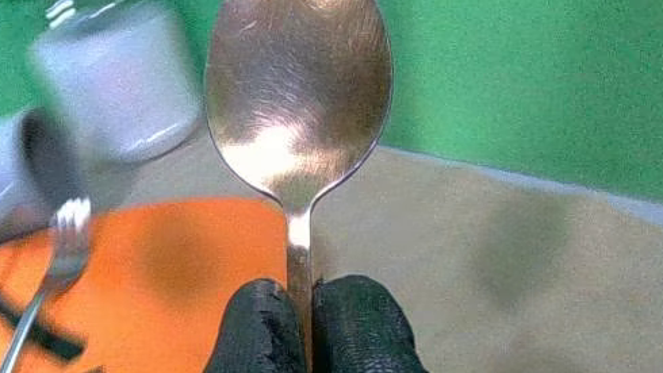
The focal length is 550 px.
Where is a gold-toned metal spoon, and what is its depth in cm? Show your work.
Position in the image: (298, 61)
Edges: (218, 149), (370, 149)
Apparent span = 370 − 218 = 152 px
Real span ≈ 3.2 cm
Distance from the camera = focal length × real span ÷ apparent span = 550 × 3.2 ÷ 152 = 11.6 cm
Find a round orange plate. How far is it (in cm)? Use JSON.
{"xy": [145, 307], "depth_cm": 29.2}
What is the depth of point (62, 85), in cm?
38.2
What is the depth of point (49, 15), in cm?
35.4
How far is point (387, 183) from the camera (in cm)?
33.9
